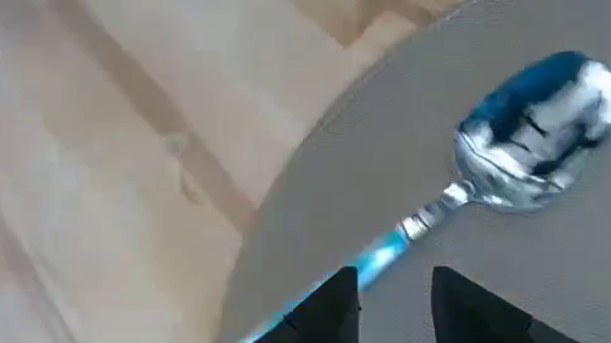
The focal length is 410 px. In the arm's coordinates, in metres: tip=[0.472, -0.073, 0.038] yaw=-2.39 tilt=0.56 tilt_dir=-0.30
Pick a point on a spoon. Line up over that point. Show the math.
Spoon: pixel (529, 135)
Going straight down, the gripper lands at: (427, 279)
Offset right in the image ≈ 0.037 m
Offset up in the image ≈ 0.050 m
Image right, in the arm's axes = (cos(yaw), sin(yaw)) = (cos(-2.39), sin(-2.39)) = (-0.731, -0.683)
Image up, in the arm's axes = (-sin(yaw), cos(yaw)) = (0.683, -0.731)
Move = offset right * image right + offset up * image up = 0.037 * (-0.731, -0.683) + 0.050 * (0.683, -0.731) = (0.007, -0.062) m
New position = tip + move = (0.472, -0.073) + (0.007, -0.062) = (0.479, -0.135) m
Distance to move = sqrt(0.007^2 + (-0.062)^2) = 0.062 m
Lined up already (within 0.02 m)? 0.062 >= 0.02, so no
